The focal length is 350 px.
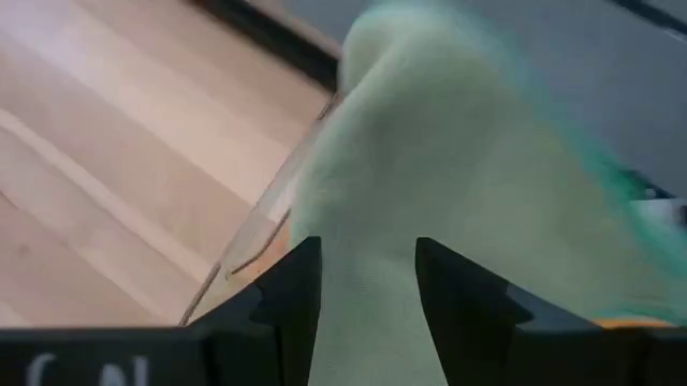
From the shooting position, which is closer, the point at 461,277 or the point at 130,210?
the point at 461,277

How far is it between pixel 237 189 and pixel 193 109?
7.0cm

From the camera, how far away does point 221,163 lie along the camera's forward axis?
0.25m

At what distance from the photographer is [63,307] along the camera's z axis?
229mm

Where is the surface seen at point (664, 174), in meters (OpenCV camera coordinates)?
(0.238, -0.013, 0.256)

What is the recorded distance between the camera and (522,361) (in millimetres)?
56

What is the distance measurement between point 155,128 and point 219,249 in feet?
0.34

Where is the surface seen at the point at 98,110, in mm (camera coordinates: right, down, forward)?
(-183, -60, 258)

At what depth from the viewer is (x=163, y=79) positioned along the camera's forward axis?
0.26 metres

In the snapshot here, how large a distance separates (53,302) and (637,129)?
437 mm

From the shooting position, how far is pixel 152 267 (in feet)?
0.77

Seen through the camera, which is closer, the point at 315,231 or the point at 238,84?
the point at 315,231

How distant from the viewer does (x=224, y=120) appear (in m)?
0.26

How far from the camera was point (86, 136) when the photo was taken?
25.4 cm

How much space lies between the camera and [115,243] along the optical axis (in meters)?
0.24

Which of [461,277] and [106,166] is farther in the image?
[106,166]

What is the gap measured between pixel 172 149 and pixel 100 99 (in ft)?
0.23
